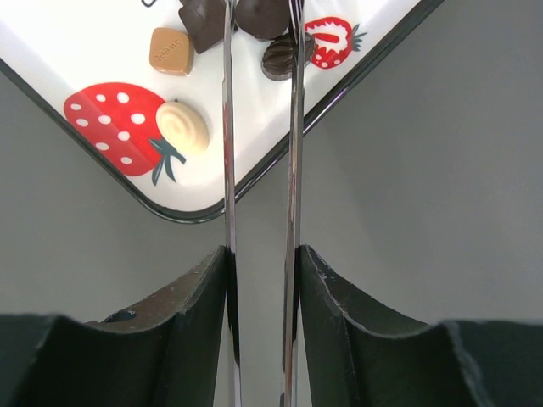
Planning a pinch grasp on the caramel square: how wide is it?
About 2.8 centimetres, judging by the image.

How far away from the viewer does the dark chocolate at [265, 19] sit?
It's roughly 19.0 centimetres from the lens.

